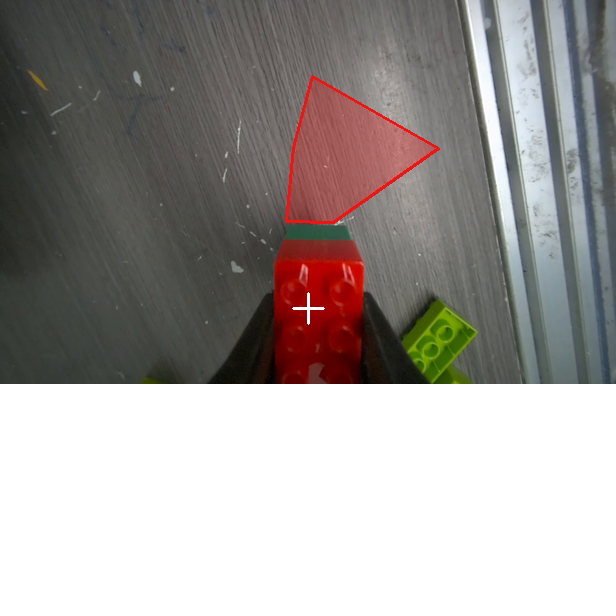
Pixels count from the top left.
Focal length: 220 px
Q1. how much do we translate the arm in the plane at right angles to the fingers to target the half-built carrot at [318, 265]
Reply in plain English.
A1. 2 mm right and 34 mm up in the gripper's own frame.

